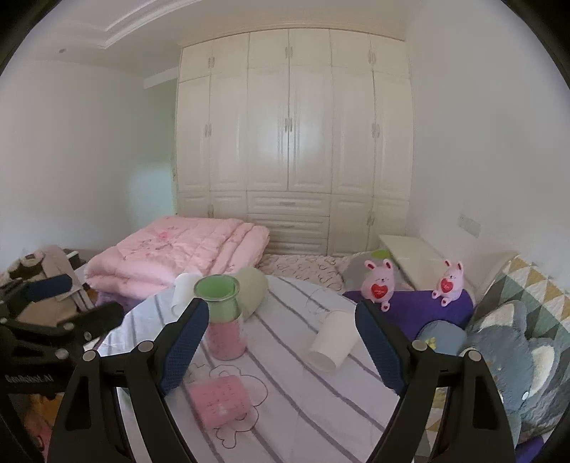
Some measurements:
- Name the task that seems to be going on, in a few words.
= Stacking or sorting cups
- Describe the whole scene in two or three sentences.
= A black robotic gripper reaches over a pale table holding several cups, some upright and some tipped over. Behind the table are a puffy pink quilt, pink toy animals and grey plush toys. Tall white cabinets fill the back wall of the room.
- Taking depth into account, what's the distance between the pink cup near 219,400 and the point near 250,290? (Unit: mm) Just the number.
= 238
